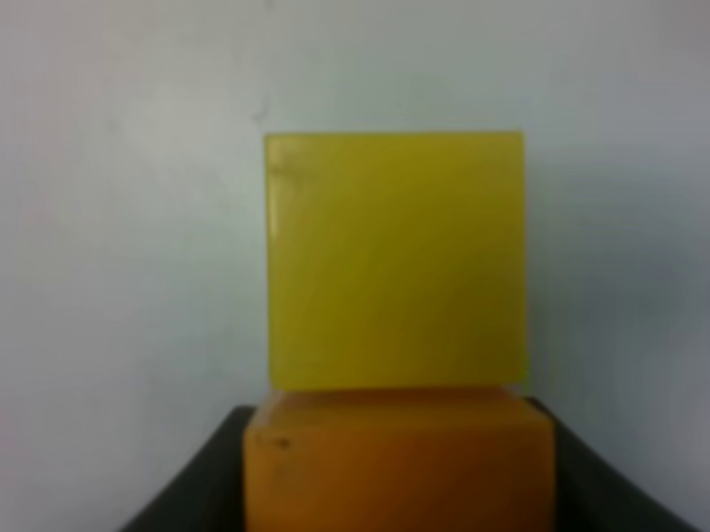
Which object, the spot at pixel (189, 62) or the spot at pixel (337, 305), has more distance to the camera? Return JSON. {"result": "spot at pixel (189, 62)"}
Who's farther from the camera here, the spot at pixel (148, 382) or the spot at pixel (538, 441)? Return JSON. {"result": "spot at pixel (148, 382)"}
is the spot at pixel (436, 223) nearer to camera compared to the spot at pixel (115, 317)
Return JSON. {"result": true}
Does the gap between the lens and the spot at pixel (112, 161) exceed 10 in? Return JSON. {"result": false}
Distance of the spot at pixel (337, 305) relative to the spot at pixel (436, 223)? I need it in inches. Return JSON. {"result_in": 0.8}
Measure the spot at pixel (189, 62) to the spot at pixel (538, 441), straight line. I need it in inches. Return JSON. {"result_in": 3.8}
